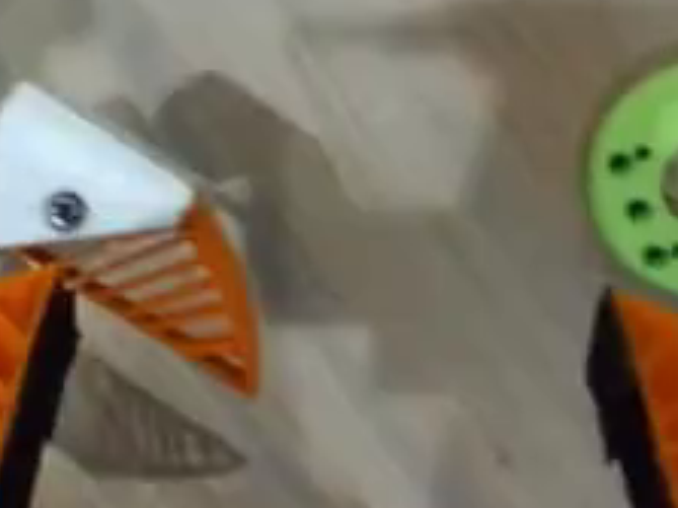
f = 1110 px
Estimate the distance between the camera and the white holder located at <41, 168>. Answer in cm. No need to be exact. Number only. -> 27
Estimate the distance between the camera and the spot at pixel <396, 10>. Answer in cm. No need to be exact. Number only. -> 43
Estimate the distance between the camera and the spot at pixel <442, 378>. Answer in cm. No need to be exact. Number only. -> 46
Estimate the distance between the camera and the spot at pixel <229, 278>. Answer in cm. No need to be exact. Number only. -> 30
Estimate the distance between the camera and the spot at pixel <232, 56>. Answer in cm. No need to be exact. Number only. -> 44
